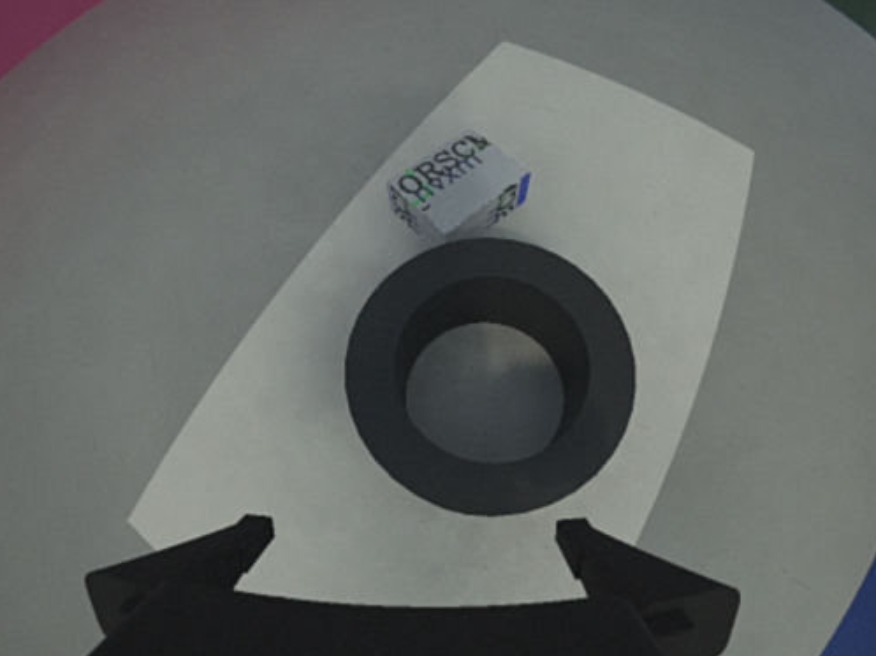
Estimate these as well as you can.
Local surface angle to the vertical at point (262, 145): 90°
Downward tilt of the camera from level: 67°
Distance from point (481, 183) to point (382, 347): 4 inches
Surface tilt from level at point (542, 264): 0°
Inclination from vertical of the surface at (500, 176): 90°
